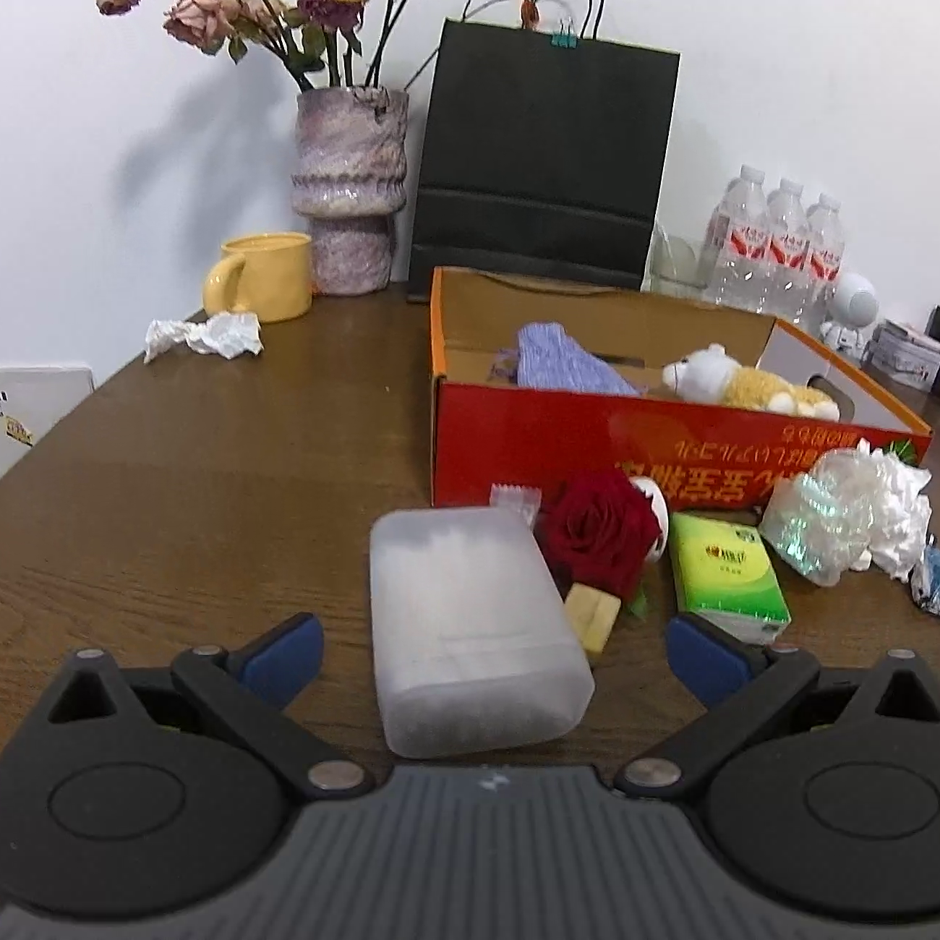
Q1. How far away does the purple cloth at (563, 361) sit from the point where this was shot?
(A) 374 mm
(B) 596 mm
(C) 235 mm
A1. A

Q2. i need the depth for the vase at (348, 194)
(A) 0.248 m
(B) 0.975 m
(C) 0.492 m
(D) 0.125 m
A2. C

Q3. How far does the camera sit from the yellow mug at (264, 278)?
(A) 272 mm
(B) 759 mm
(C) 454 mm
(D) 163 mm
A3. C

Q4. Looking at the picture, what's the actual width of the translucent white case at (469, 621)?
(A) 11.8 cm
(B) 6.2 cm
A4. B

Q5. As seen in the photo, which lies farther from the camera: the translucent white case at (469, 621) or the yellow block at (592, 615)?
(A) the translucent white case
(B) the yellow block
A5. B

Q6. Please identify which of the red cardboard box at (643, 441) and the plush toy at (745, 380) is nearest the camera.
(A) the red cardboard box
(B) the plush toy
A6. A

